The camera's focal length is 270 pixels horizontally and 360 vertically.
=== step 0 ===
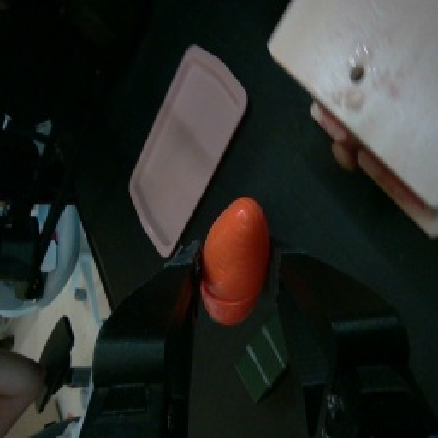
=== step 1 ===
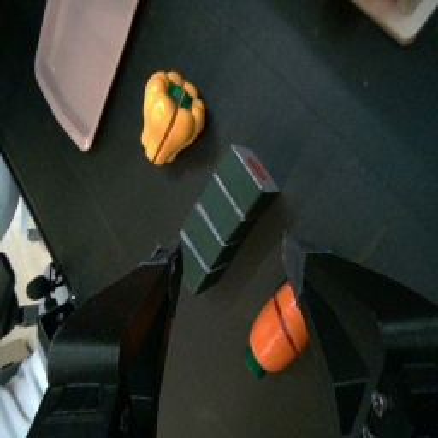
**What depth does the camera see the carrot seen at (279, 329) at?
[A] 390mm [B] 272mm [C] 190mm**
C

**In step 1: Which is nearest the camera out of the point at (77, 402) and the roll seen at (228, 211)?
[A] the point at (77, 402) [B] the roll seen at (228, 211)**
A

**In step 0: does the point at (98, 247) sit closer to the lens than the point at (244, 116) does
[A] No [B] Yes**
A

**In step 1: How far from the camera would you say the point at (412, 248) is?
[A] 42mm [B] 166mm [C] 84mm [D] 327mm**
B

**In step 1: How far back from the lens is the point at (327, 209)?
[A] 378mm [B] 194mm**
B

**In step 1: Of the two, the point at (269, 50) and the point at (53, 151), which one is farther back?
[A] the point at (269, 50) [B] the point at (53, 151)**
B

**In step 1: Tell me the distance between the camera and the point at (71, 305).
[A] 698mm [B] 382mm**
B

